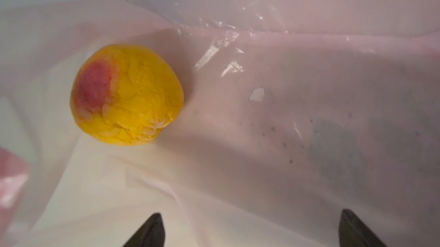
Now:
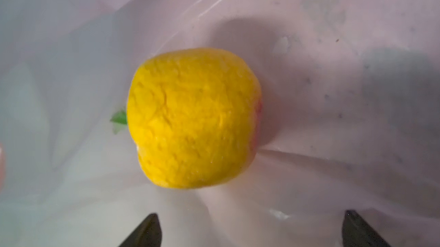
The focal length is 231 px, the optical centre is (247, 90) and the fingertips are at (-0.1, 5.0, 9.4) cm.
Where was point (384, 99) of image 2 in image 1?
[322, 158]
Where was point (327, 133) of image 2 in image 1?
[280, 171]
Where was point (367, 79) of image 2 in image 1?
[314, 140]
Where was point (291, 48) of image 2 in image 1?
[265, 99]
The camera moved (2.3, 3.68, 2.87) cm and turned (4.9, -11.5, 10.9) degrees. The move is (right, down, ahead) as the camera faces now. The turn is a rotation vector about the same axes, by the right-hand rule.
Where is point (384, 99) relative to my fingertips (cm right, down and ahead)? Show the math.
Same point in image 1: (322, 158)
Lens distortion: small, but non-square pixels can throw off triangulation
Estimated depth: about 10.5 cm
Right of the camera = (x - centre x) * depth / focal length = (384 - 247) * 10.5 / 231 = 6.2 cm
Down from the camera = (y - centre y) * depth / focal length = (99 - 90) * 10.5 / 231 = 0.4 cm
Offset = (right, down, depth) - fingertips = (6.2, 0.4, 10.5) - (-0.1, 5.0, 9.4) = (6.3, -4.6, 1.1) cm
Between the fingers? no
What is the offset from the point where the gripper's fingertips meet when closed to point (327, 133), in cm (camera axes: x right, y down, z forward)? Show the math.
Same point in image 1: (280, 171)
Lens distortion: small
With the camera's turn undone = (280, 171) rotated by (-4.9, 11.5, -10.9) degrees = (350, 186)
Disparity in y = 186 - 133 = 53 px
Pixels from centre = 186 - 90 = 96 px
Depth = (focal length * move down - pixels from centre * move ahead) / disparity = (231 * 3.68 - 96 * 2.87) / 53 = (850.08 - 275.52) / 53 = 574.56 / 53 = 10.8 cm
Right of the camera = (x - centre x) * depth / focal length = (327 - 247) * 10.8 / 231 = 3.7 cm
Down from the camera = (y - centre y) * depth / focal length = (133 - 90) * 10.8 / 231 = 2.0 cm
Offset = (right, down, depth) - fingertips = (3.7, 2.0, 10.8) - (-0.1, 5.0, 9.4) = (3.8, -3.0, 1.4) cm
Between the fingers? no
